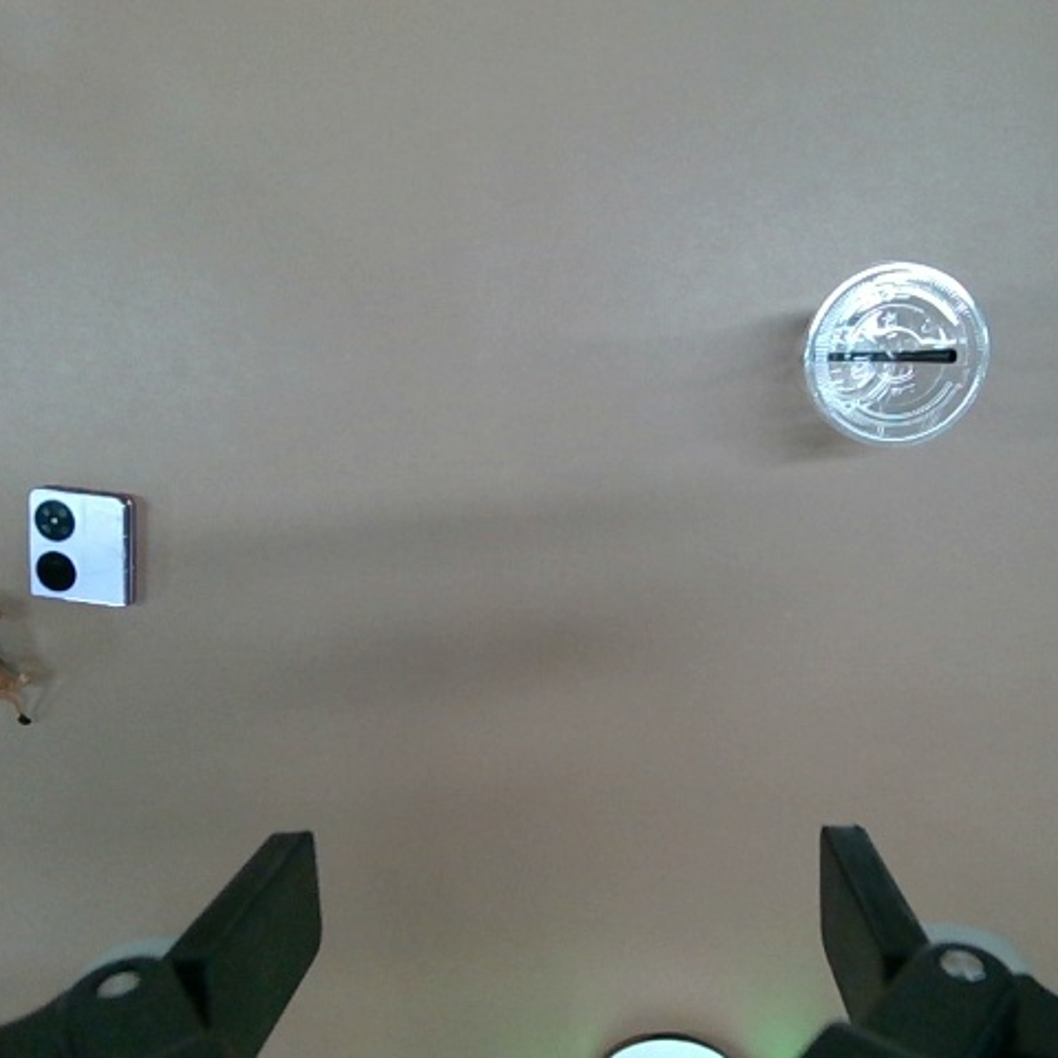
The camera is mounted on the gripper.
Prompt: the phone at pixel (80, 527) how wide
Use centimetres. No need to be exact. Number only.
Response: 8

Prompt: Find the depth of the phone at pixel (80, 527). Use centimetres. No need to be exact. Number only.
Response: 63

